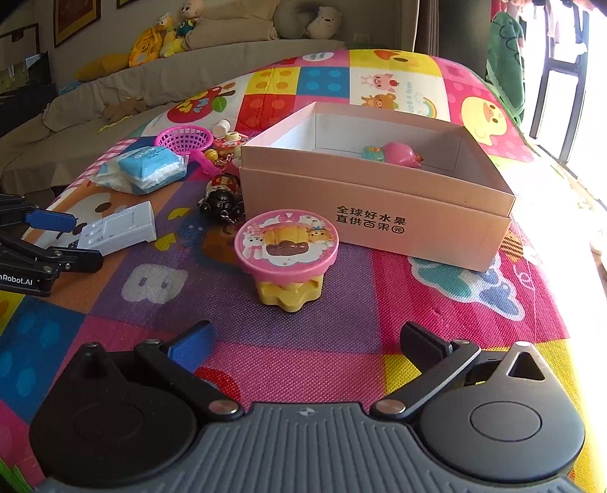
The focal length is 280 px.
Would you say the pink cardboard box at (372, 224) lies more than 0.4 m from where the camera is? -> no
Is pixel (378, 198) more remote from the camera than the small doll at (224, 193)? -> no
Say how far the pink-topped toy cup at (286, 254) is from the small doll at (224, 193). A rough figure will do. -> 11 cm
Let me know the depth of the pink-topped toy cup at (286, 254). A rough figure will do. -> 14 cm
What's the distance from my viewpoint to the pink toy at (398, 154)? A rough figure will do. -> 29 cm
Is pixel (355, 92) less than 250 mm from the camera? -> no
